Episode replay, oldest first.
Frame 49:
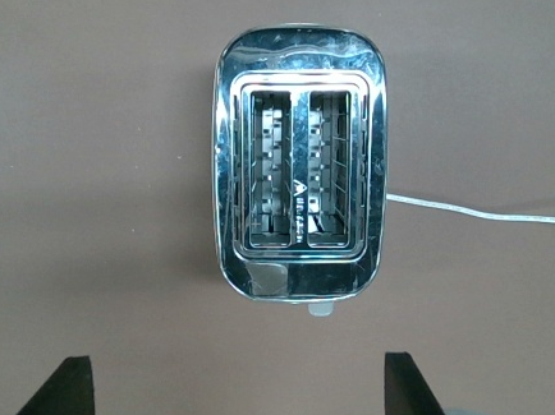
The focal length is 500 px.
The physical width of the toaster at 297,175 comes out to fifteen centimetres.
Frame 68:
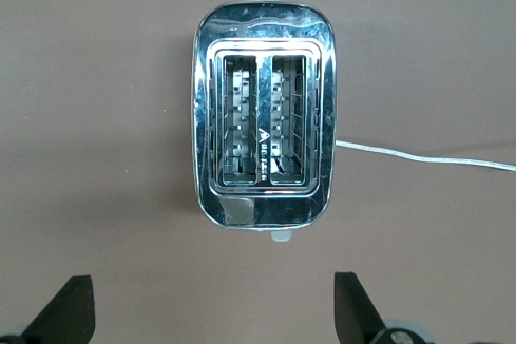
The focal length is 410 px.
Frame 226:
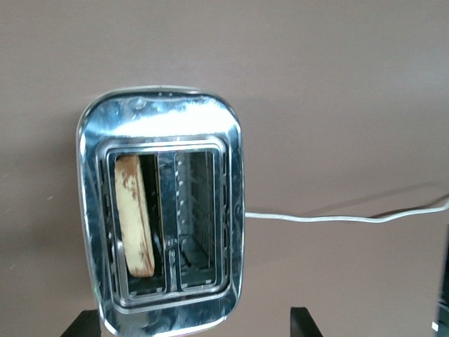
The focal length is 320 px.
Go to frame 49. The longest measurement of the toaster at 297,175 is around twenty-four centimetres.
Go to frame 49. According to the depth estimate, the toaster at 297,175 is forty-four centimetres from the camera.
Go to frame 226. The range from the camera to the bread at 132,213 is twenty-nine centimetres.
